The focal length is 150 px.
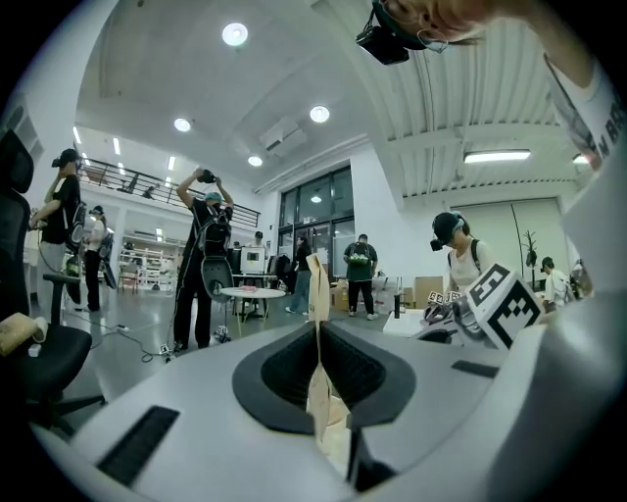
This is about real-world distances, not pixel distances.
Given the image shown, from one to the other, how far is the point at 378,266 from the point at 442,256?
147.3cm

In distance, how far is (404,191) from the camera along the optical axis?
9.528 feet

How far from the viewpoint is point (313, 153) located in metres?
4.669

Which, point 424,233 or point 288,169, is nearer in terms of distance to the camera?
point 424,233

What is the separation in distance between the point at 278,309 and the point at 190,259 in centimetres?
225.0

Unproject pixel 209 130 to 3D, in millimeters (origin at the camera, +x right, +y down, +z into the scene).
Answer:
(-3716, -4221, 3720)

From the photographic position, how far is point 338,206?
4.650 metres

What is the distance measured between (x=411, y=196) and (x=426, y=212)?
0.518 m

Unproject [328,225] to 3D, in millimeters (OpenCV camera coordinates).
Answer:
(484, -764, 4737)

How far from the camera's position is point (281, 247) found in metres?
5.772

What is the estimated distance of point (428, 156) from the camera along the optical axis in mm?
1746

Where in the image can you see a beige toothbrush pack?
(316, 278)

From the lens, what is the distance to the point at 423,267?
9.234 feet

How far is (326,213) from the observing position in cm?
486.0

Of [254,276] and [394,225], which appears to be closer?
[254,276]

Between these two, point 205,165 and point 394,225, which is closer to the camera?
point 394,225

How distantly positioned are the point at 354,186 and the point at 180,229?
19.053 feet

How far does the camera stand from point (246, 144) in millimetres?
4623
